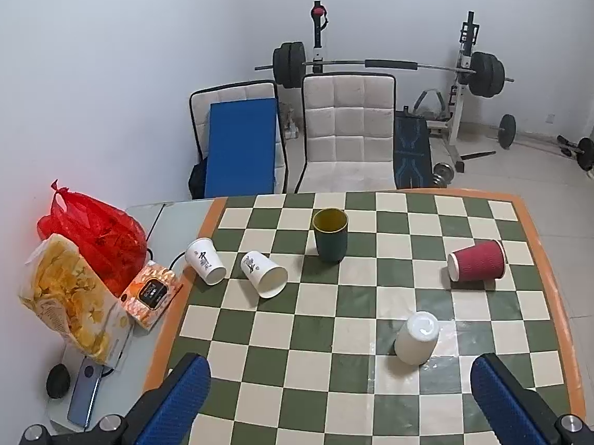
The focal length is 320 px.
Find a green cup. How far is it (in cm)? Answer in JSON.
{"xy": [331, 235], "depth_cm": 63.1}
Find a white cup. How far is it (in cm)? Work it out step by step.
Location: (417, 338)
Endpoints: (399, 329), (435, 347)
Size in pixels = sqrt((435 - 399)**2 + (347 - 329)**2) = 40 px
Real size ~ 6.8 cm
Depth = focal length * real size / size in pixels = 320 * 6.8 / 40 = 54.4 cm
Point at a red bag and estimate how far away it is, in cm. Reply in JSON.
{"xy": [94, 234], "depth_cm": 56.7}
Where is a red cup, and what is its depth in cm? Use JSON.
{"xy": [476, 261], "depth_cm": 61.4}
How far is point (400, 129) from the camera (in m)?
2.05
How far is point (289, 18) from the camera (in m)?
1.73
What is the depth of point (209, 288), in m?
0.67
